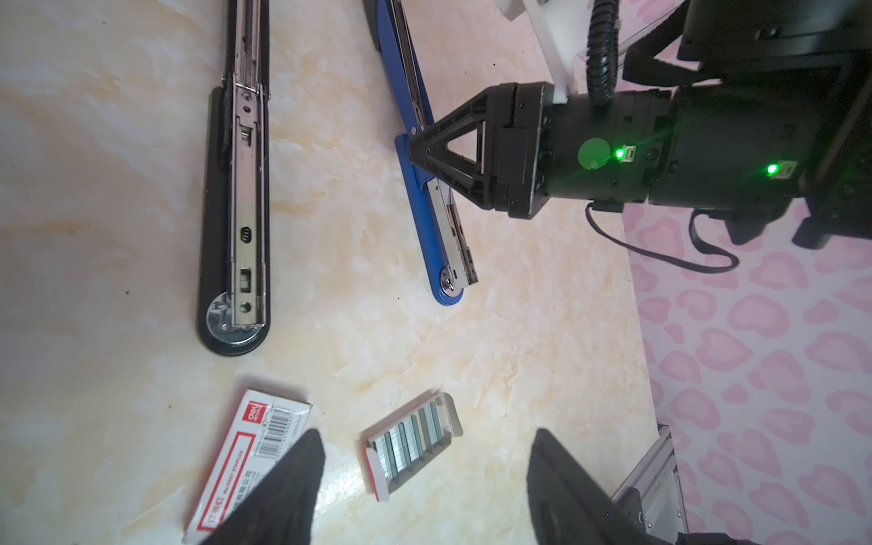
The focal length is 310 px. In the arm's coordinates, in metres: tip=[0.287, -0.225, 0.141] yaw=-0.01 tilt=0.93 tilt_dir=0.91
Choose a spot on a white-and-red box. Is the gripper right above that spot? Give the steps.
White-and-red box: at (268, 424)
Going straight down, the gripper lands at: (295, 398)
Error right in the image ~ -0.014 m
Error up in the image ~ -0.012 m
Image right, in the arm's axes = (cos(yaw), sin(yaw)) = (cos(-0.01), sin(-0.01)) = (1.000, -0.010)
Image up, in the arm's axes = (-sin(yaw), cos(yaw)) = (0.010, 1.000)
Move = error right * image right + error up * image up = -0.014 * (1.000, -0.010) + (-0.012) * (0.010, 1.000) = (-0.014, -0.012) m
New position = tip + move = (0.287, -0.225) + (-0.014, -0.012) = (0.273, -0.237) m
Length of the move = sqrt((-0.014)**2 + (-0.012)**2) = 0.018 m
Lined up (within 0.02 m)? 0.018 < 0.02, so yes
